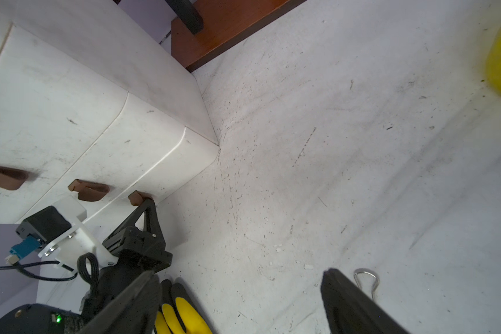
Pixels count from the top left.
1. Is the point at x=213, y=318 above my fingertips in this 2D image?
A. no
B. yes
A
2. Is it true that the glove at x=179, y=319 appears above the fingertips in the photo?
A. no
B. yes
A
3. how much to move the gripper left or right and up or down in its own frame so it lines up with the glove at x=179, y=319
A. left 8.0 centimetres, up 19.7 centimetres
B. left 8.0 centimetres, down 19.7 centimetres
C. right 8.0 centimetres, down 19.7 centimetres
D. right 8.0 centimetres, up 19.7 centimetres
B
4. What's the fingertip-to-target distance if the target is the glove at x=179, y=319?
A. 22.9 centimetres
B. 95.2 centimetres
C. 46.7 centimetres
A
